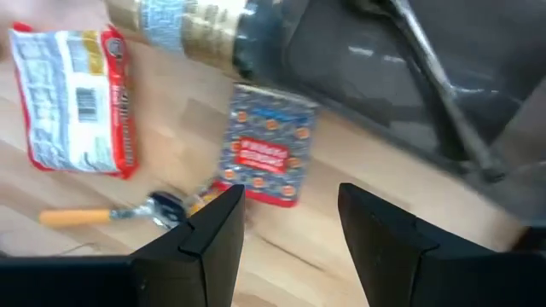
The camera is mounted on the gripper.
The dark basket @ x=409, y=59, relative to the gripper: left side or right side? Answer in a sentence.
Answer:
Measured against the claw, the dark basket @ x=409, y=59 lies right.
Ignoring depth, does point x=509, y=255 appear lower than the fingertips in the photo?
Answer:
Yes.
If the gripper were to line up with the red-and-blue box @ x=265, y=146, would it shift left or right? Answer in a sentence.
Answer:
The lateral correction needed for the red-and-blue box @ x=265, y=146 is to the left.
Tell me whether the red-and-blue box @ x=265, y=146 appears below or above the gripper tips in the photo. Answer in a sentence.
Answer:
In the photo, the red-and-blue box @ x=265, y=146 is above the gripper tips.
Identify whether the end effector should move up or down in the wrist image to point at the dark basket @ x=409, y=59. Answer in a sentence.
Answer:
Per the wrist feed, pointing the jaws at the dark basket @ x=409, y=59 needs a move up.
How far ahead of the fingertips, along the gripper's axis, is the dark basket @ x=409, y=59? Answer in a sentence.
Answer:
Moving straight along its axis, the tool tip reaches the level of the dark basket @ x=409, y=59 after 128 millimeters.
